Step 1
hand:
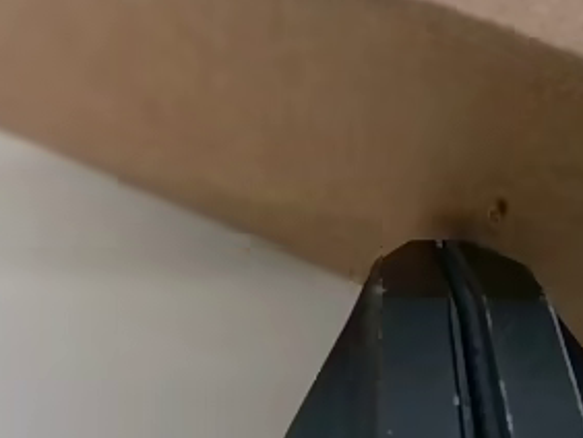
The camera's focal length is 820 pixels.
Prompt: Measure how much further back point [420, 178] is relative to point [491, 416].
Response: 3.0 cm.

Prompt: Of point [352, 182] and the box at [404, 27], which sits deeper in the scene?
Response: Point [352, 182].

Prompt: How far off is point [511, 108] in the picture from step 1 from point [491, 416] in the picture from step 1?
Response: 3.1 cm.

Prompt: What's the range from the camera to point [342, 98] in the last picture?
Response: 8.8 cm.

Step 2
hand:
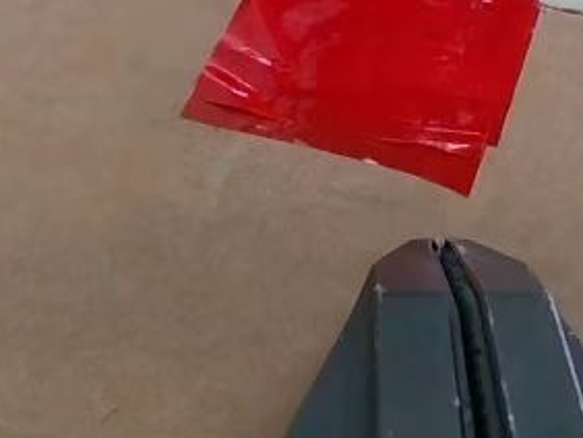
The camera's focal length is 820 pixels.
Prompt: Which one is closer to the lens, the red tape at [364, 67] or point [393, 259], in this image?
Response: Point [393, 259].

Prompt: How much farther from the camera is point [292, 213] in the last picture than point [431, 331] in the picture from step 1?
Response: 3.7 cm.

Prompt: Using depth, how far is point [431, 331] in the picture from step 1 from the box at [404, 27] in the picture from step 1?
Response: 2.9 cm.

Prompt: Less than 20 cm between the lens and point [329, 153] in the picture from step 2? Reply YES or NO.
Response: YES.

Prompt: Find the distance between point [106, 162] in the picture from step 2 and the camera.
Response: 11.5 cm.

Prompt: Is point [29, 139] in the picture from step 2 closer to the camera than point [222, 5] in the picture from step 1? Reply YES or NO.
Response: NO.

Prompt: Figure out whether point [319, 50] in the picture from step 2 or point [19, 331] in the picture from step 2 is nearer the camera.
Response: Point [19, 331] in the picture from step 2.

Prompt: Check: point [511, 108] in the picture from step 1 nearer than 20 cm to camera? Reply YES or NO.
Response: YES.

